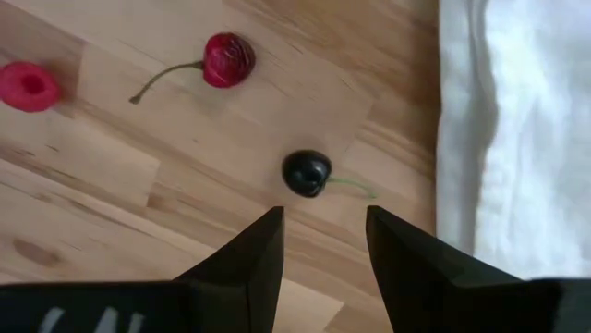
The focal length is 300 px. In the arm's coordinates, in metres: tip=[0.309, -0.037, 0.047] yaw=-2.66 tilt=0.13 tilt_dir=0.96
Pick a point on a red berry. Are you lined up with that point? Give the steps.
Red berry: at (30, 87)
Going straight down, the gripper lands at: (333, 169)
Offset right in the image ≈ -0.140 m
Offset up in the image ≈ 0.039 m
Image right, in the arm's axes = (cos(yaw), sin(yaw)) = (cos(-2.66), sin(-2.66)) = (-0.886, -0.463)
Image up, in the arm's axes = (-sin(yaw), cos(yaw)) = (0.463, -0.886)
Move = offset right × image right + offset up × image up = -0.140 × (-0.886, -0.463) + 0.039 × (0.463, -0.886) = (0.142, 0.030) m
New position = tip + move = (0.309, -0.037) + (0.142, 0.030) = (0.451, -0.007) m
Length of the move = √(0.142² + 0.030²) = 0.145 m
Lined up (within 0.02 m)? 0.145 ≥ 0.02, so no
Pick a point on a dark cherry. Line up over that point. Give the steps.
Dark cherry: at (307, 173)
Going straight down, the gripper lands at: (333, 169)
Offset right in the image ≈ -0.013 m
Offset up in the image ≈ 0.000 m
Image right, in the arm's axes = (cos(yaw), sin(yaw)) = (cos(-2.66), sin(-2.66)) = (-0.886, -0.463)
Image up, in the arm's axes = (-sin(yaw), cos(yaw)) = (0.463, -0.886)
Move = offset right × image right + offset up × image up = -0.013 × (-0.886, -0.463) + 0.000 × (0.463, -0.886) = (0.012, 0.006) m
New position = tip + move = (0.309, -0.037) + (0.012, 0.006) = (0.321, -0.031) m
Length of the move = √(0.012² + 0.006²) = 0.013 m
Already lined up (within 0.02 m)? 0.013 < 0.02, so yes
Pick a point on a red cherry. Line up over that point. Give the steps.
Red cherry: at (227, 58)
Going straight down, the gripper lands at: (333, 169)
Offset right in the image ≈ -0.047 m
Offset up in the image ≈ 0.052 m
Image right, in the arm's axes = (cos(yaw), sin(yaw)) = (cos(-2.66), sin(-2.66)) = (-0.886, -0.463)
Image up, in the arm's axes = (-sin(yaw), cos(yaw)) = (0.463, -0.886)
Move = offset right × image right + offset up × image up = -0.047 × (-0.886, -0.463) + 0.052 × (0.463, -0.886) = (0.066, -0.024) m
New position = tip + move = (0.309, -0.037) + (0.066, -0.024) = (0.375, -0.061) m
Length of the move = √(0.066² + (-0.024)²) = 0.070 m
Already lined up (within 0.02 m)? 0.070 ≥ 0.02, so no
